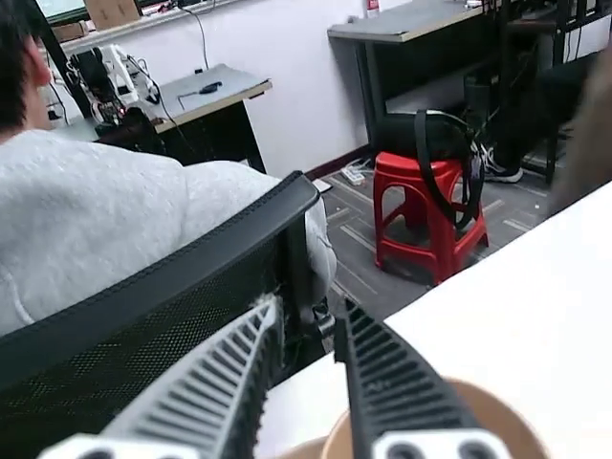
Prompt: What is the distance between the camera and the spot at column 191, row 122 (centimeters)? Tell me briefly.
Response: From the lens, the spot at column 191, row 122 is about 134.9 centimeters away.

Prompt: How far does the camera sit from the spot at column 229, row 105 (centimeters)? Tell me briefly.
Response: Measured from the camera, the spot at column 229, row 105 is 139.2 centimeters away.

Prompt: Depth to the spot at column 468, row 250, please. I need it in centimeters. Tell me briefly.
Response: The spot at column 468, row 250 has a depth from the camera of 137.2 centimeters.

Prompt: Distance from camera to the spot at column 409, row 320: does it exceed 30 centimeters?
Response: yes

